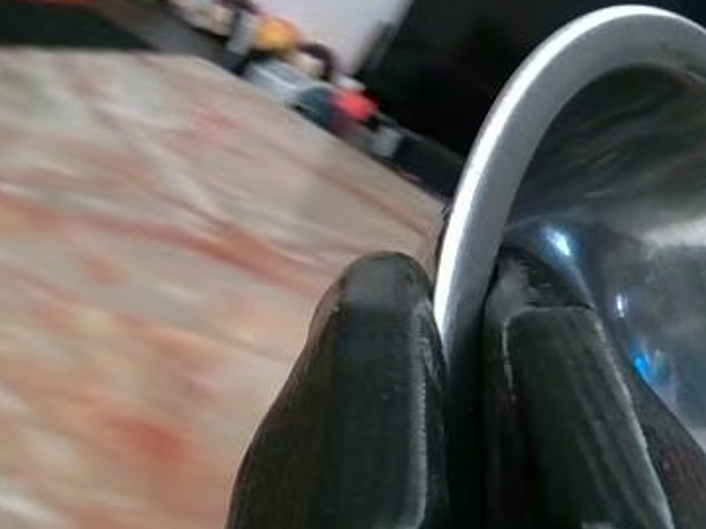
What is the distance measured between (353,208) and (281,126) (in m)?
0.180

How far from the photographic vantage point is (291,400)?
2.73 inches

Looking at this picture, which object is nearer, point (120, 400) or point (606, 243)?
point (606, 243)

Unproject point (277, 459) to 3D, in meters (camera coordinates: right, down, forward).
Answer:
(-0.006, 0.016, 0.065)

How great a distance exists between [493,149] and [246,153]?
651 millimetres

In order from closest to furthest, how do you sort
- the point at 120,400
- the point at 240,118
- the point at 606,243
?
the point at 606,243, the point at 120,400, the point at 240,118

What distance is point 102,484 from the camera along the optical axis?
1.019 ft

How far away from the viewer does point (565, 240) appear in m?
0.155

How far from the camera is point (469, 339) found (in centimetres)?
8.3

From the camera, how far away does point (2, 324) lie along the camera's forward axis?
0.362m

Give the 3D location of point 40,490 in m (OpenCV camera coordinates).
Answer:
(-0.112, 0.081, 0.295)

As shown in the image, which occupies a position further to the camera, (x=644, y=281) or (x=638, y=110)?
(x=644, y=281)

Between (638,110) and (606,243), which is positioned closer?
(638,110)

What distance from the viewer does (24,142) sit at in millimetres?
527

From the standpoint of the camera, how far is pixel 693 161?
151mm

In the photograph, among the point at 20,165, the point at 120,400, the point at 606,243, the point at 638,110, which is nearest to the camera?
the point at 638,110

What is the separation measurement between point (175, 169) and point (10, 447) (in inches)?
13.26

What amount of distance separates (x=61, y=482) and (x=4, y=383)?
5.5 centimetres

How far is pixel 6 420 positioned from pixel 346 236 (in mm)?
381

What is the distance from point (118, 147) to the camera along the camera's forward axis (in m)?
0.593

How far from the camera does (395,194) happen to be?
0.842m

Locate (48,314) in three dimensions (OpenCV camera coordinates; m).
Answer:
(-0.144, 0.024, 0.385)

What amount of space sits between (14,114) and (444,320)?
21.39 inches
